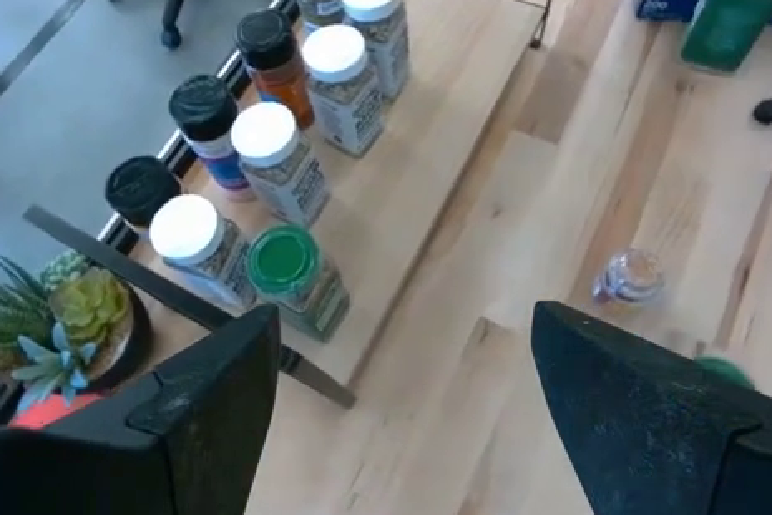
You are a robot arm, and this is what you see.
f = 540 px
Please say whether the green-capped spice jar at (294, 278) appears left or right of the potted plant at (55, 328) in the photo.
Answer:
Right
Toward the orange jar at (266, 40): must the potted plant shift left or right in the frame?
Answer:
Right
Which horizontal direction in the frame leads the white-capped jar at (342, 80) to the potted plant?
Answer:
Left
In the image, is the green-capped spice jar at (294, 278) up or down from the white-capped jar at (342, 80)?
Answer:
Down
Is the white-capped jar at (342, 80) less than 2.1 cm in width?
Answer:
No
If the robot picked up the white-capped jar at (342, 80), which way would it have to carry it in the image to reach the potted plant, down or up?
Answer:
Down
